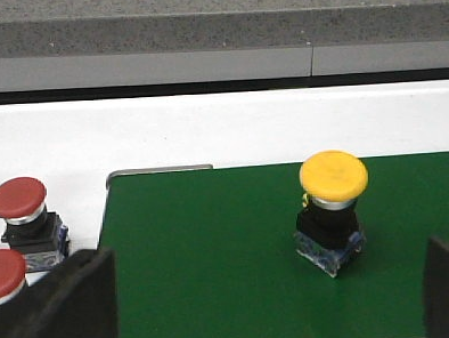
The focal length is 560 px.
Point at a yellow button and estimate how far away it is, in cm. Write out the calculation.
Location: (333, 176)
Edge pixels: (300, 176), (367, 176)
Size in the image = 367 − 300 = 67 px
True size ≈ 3.8 cm
Distance = focal length × true size ÷ size in the image = 560 × 3.8 ÷ 67 = 31.8 cm
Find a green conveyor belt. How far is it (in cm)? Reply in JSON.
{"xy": [214, 282], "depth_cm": 34.8}
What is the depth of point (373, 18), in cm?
54.4
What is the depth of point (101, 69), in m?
0.578
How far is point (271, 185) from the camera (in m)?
0.406
